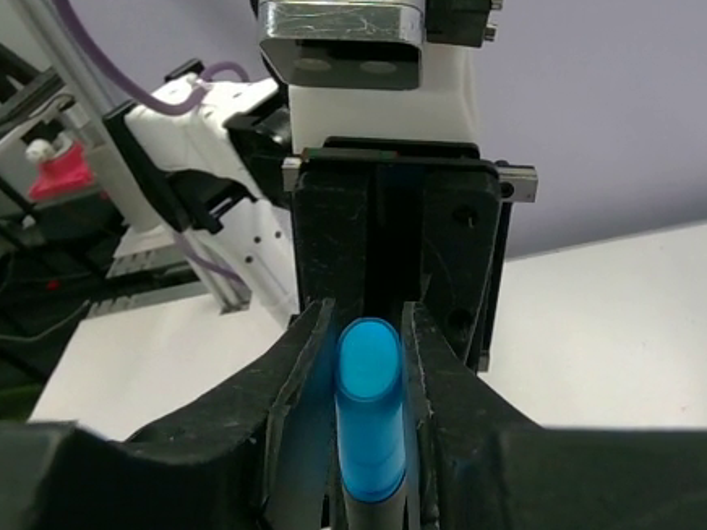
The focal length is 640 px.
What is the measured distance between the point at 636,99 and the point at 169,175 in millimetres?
555

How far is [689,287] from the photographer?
2.424 ft

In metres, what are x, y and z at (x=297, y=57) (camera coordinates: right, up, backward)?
(-0.015, 0.056, -0.170)

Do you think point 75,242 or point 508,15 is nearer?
point 508,15

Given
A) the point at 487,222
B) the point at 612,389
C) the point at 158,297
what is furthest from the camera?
the point at 158,297

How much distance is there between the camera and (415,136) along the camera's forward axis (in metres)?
0.197

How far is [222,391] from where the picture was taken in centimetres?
9.4

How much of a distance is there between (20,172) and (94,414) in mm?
1460

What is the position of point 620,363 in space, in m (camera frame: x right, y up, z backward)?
(0.299, -0.111, -0.701)

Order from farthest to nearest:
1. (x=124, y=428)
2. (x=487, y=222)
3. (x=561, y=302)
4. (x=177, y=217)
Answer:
(x=124, y=428) → (x=561, y=302) → (x=177, y=217) → (x=487, y=222)

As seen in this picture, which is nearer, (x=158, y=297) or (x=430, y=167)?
(x=430, y=167)

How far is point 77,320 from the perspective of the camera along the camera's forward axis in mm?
2538

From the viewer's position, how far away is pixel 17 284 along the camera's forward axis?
2.896m

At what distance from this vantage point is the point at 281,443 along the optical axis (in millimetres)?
73

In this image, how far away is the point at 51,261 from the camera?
9.229 feet

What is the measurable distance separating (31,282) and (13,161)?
0.939 metres

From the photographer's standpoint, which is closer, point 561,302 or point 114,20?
point 114,20

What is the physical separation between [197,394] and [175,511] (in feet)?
2.898

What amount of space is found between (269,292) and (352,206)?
41.4 cm

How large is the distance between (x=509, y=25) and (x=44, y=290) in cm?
259.5

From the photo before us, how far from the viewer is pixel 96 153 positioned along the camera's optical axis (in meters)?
1.134

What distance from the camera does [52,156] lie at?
1442 mm

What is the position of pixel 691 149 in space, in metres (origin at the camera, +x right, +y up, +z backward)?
(0.436, 0.148, -0.785)
